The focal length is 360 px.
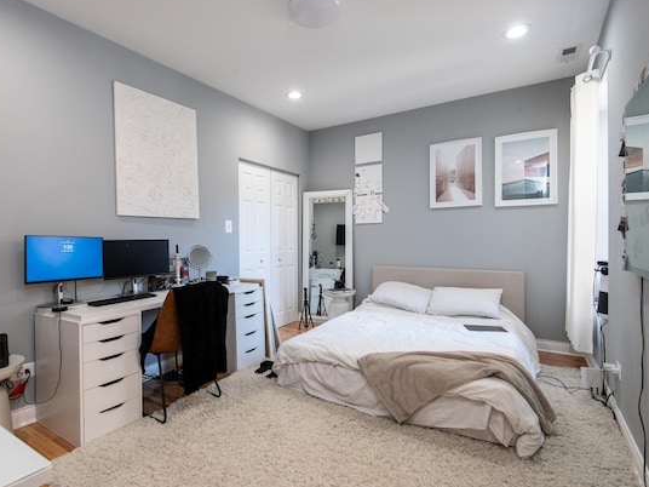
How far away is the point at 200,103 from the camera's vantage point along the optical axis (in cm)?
362

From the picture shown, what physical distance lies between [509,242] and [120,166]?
4040mm

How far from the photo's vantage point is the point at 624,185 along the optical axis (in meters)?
2.07

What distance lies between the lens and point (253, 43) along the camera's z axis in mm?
2963

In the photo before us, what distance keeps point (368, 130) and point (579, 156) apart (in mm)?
2495

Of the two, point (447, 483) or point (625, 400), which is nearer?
point (447, 483)

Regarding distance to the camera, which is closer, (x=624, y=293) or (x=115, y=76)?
(x=624, y=293)

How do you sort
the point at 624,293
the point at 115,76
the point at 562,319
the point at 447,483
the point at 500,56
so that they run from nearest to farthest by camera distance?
the point at 447,483 < the point at 624,293 < the point at 115,76 < the point at 500,56 < the point at 562,319

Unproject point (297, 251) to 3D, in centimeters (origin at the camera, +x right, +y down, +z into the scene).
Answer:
(-42, 11, 528)

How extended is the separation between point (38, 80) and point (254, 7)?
5.32 feet

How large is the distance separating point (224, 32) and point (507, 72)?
9.09 ft

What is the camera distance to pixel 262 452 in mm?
2064

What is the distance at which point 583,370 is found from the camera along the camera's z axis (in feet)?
9.68

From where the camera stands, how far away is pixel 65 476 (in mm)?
1807

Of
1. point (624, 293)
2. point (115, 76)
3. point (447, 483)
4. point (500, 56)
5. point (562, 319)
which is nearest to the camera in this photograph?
point (447, 483)

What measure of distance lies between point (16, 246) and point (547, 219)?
4.80m

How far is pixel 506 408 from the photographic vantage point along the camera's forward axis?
2129 millimetres

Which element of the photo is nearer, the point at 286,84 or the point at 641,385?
the point at 641,385

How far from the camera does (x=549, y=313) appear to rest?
403 centimetres

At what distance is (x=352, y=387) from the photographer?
2613 mm

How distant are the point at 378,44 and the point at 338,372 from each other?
2.71 meters

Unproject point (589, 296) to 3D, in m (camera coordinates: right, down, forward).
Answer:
(2.27, 0.45, 3.27)

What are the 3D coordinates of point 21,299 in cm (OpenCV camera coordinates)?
(-208, 39, 231)
